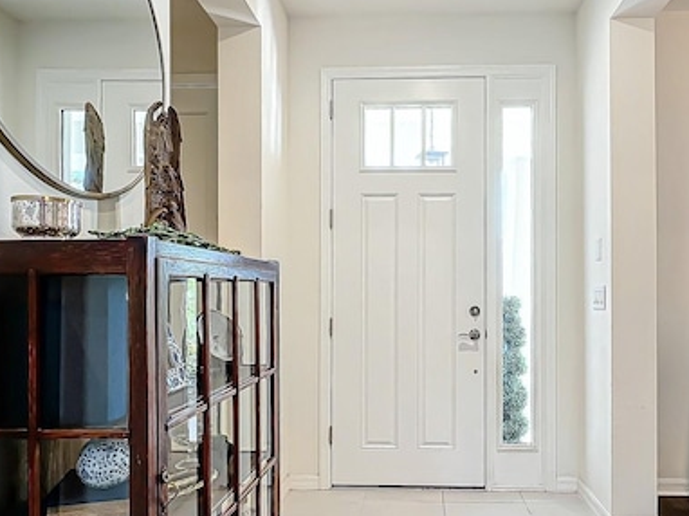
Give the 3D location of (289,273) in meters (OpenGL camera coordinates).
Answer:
(-0.30, -0.09, -3.70)

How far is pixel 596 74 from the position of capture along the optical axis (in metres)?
3.21

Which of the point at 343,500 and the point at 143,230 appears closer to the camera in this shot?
the point at 143,230

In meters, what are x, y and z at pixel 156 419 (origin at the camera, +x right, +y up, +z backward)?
(-0.28, -0.25, -1.00)

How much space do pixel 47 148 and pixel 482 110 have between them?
2678 mm

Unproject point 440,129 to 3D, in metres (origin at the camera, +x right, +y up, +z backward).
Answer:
(0.56, 0.73, -3.70)

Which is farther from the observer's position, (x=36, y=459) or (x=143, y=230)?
(x=143, y=230)

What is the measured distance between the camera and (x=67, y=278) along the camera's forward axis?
3.36ft

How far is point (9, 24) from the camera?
135cm

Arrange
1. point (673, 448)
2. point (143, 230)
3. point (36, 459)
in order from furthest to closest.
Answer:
point (673, 448), point (143, 230), point (36, 459)

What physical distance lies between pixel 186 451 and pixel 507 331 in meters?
2.67

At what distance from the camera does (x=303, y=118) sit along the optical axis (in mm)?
3784

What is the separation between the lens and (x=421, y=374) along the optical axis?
143 inches

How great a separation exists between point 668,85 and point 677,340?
1402 mm

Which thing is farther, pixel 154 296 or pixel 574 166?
pixel 574 166

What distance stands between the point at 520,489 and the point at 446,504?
1.59 ft

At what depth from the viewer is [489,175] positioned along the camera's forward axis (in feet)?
11.9

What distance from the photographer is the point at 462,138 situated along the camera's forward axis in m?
3.66

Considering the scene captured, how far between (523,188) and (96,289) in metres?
2.99

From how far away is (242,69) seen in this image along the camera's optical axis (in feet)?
10.4

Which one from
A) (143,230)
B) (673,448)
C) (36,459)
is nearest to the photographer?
(36,459)

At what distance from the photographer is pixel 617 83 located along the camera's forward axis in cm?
295

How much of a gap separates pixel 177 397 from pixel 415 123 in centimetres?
285
